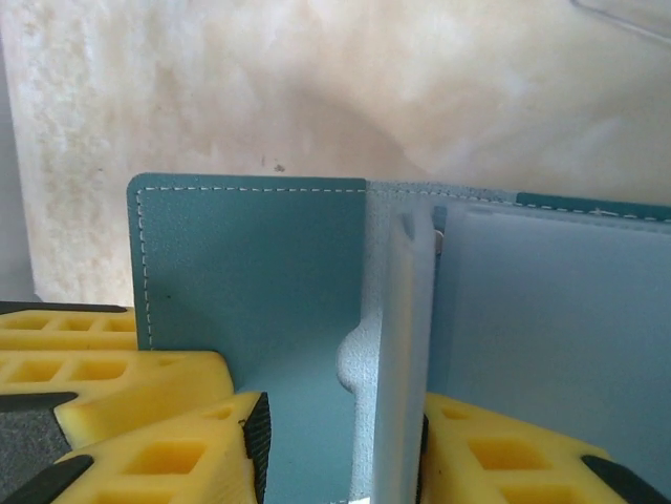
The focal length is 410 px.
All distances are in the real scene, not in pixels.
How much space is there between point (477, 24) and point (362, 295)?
0.071m

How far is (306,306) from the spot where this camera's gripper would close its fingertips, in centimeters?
2.6

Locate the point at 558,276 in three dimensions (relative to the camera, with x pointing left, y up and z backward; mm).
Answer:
(-49, -4, -89)

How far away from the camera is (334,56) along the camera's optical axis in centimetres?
12.8

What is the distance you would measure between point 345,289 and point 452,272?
0.087 ft

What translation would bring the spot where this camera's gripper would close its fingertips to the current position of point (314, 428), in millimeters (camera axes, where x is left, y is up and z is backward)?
(7, -13, -22)

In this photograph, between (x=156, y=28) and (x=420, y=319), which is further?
(x=156, y=28)

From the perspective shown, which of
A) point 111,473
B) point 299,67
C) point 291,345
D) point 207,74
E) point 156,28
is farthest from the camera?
point 156,28

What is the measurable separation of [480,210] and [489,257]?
0.037 feet

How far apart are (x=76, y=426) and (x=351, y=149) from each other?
0.100m

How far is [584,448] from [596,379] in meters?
0.030

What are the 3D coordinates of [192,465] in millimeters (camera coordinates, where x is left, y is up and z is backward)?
(25, -36, -71)

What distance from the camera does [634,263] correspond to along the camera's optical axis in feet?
0.270

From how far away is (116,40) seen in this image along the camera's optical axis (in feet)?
0.761

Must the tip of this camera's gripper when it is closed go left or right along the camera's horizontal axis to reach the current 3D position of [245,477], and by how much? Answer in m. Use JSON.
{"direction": "left", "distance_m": 0.018}

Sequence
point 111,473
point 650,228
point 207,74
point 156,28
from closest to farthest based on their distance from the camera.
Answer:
point 111,473 → point 650,228 → point 207,74 → point 156,28

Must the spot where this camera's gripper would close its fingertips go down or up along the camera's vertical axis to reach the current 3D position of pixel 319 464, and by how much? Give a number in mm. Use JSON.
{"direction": "down", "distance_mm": 25}

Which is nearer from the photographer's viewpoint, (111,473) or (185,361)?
(111,473)

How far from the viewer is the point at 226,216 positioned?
9.6cm

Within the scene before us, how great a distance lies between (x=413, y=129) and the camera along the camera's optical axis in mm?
114

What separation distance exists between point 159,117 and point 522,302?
0.196m

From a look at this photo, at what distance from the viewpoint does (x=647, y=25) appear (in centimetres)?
7.7

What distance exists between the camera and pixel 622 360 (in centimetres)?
8.6

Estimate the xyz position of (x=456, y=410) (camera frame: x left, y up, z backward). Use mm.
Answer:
(-23, -30, -80)

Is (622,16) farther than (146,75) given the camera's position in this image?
No

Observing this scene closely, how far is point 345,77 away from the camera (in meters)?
0.127

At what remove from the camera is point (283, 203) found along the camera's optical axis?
97mm
